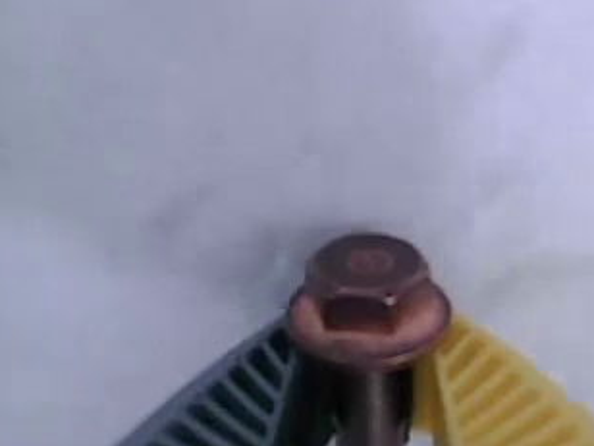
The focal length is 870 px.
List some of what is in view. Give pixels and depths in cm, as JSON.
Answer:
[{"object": "copper bolt", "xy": [363, 300], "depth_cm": 11.0}]

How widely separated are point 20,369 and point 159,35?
61 millimetres

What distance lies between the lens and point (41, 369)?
0.478ft

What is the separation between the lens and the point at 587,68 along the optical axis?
0.365ft

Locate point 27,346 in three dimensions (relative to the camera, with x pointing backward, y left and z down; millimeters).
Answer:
(-144, 41, 19)

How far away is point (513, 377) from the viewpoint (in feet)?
0.356

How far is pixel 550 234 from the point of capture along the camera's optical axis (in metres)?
0.123

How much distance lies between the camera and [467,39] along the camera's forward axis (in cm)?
11.2

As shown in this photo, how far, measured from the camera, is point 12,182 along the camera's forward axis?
5.19 inches

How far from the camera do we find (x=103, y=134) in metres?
0.126

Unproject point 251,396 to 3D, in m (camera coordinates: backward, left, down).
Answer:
(-0.110, 0.005, 0.021)

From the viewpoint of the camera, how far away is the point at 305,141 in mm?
122

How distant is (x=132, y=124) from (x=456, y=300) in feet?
0.176

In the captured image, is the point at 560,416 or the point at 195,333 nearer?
the point at 560,416

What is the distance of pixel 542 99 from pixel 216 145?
0.150 feet

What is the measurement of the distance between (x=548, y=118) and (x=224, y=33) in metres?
0.045
